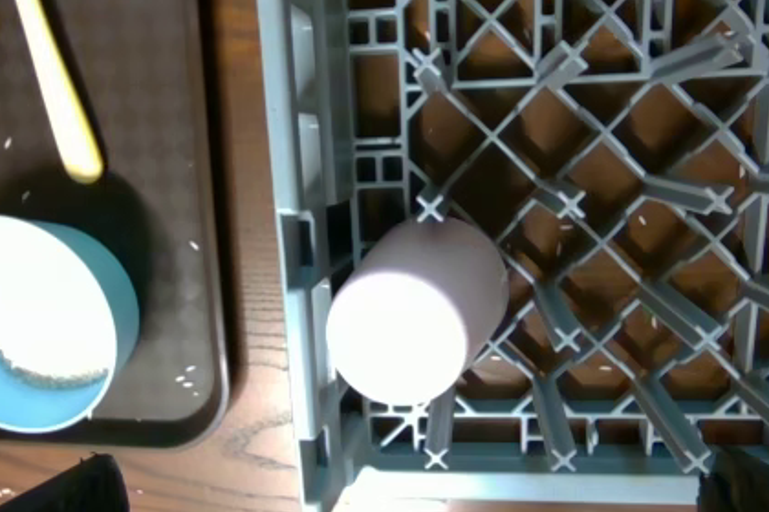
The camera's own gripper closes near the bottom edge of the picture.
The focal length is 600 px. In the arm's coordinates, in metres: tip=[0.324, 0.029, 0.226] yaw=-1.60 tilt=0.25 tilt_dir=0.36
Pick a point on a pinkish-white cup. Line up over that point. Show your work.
Pinkish-white cup: pixel (409, 317)
Where the gripper would land: (438, 309)
Gap right in the image ≈ -0.011 m
Gap up in the image ≈ -0.003 m
Image right, in the arm's axes = (cos(yaw), sin(yaw)) = (cos(-1.60), sin(-1.60)) = (-0.029, -1.000)
Image up, in the arm's axes = (-sin(yaw), cos(yaw)) = (1.000, -0.029)
Move = gap right × image right + gap up × image up = -0.011 × (-0.029, -1.000) + (-0.003) × (1.000, -0.029) = (-0.003, 0.011) m
Target = tip + move = (0.324, 0.029) + (-0.003, 0.011) = (0.321, 0.040) m
Length of the move = √((-0.003)² + 0.011²) = 0.011 m
Already lined up (within 0.02 m)? 0.011 < 0.02, so yes
